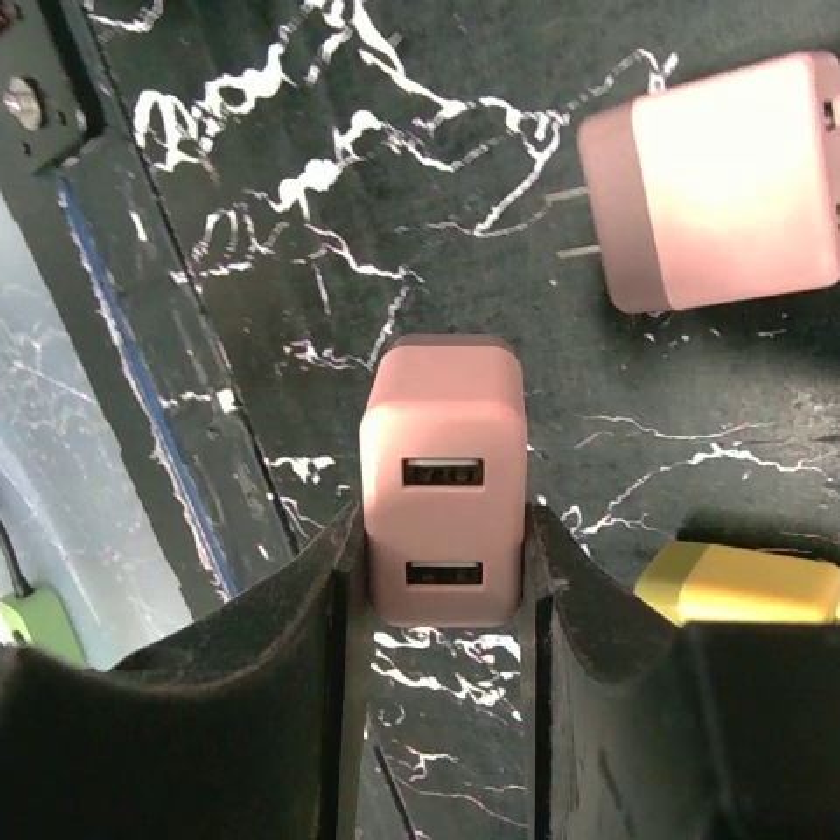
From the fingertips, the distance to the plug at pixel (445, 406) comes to 0.036m.
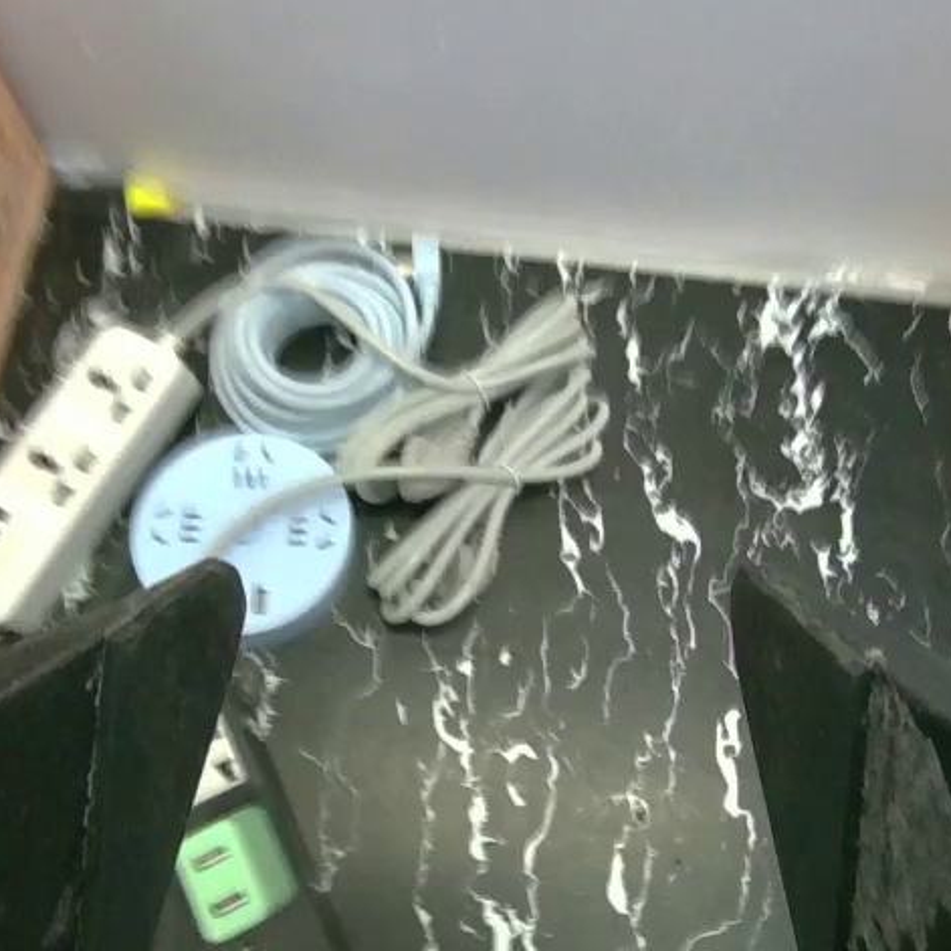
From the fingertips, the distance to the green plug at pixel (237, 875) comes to 0.246m.
